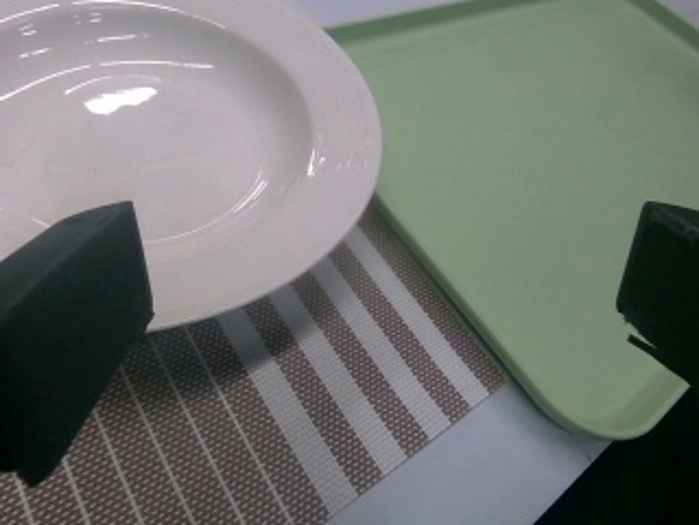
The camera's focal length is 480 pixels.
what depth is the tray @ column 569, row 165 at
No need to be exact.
It's roughly 11 inches from the lens.
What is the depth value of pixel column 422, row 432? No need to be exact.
Its depth is about 7 inches.
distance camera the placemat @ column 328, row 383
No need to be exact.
Approximately 7 inches.
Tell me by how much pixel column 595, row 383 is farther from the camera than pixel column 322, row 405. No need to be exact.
It's 1 inch deeper.
